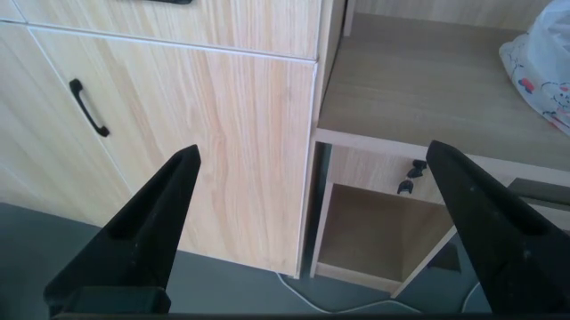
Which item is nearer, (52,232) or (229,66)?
(229,66)

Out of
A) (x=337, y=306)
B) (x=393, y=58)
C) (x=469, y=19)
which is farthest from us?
(x=337, y=306)

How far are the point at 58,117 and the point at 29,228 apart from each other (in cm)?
87.7

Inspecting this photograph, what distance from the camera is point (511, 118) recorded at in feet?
1.59

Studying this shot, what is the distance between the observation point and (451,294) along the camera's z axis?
985 millimetres

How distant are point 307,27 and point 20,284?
135.0cm

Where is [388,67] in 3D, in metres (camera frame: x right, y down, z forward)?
(0.212, -0.195, 0.584)

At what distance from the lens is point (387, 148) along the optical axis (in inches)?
17.82

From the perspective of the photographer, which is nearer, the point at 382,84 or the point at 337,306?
the point at 382,84

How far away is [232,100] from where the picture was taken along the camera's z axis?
46.1cm

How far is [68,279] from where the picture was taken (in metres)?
0.07

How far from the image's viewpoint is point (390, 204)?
1.04 metres

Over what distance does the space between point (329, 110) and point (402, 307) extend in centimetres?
78.7

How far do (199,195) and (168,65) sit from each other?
0.34m

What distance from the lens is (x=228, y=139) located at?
53.0cm

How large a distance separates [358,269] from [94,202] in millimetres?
869

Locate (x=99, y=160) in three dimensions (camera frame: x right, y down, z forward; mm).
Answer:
(-443, -11, 712)

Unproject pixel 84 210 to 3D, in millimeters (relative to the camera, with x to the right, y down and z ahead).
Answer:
(-705, 162, 1047)

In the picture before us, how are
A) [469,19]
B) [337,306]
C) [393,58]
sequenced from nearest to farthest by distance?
1. [393,58]
2. [469,19]
3. [337,306]

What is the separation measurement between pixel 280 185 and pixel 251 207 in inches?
5.11

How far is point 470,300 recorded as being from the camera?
0.97 metres

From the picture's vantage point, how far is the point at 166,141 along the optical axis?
57.9 cm

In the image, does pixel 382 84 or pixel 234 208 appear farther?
pixel 234 208
